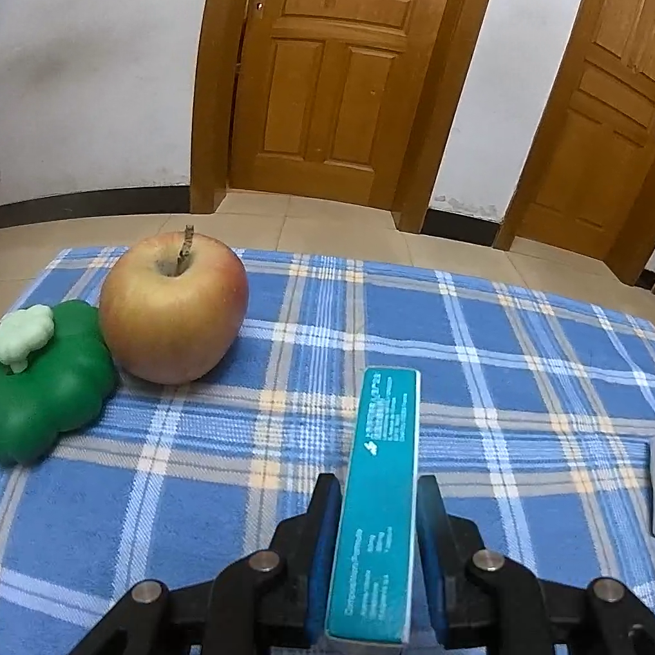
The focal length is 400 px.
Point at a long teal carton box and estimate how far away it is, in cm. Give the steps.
Pixel: (380, 500)
Edge pixels: (342, 501), (416, 510)
Apparent size = sqrt((416 - 342)**2 + (510 - 501)**2) = 75 px
True size ~ 1.9 cm
Distance from the camera = focal length * true size / apparent size = 400 * 1.9 / 75 = 10.1 cm
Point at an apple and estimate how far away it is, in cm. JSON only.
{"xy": [174, 307], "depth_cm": 13.6}
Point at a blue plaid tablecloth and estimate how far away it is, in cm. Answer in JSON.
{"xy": [516, 359], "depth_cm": 23.5}
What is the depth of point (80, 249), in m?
0.231
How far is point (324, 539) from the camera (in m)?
0.090
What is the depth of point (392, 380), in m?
0.130
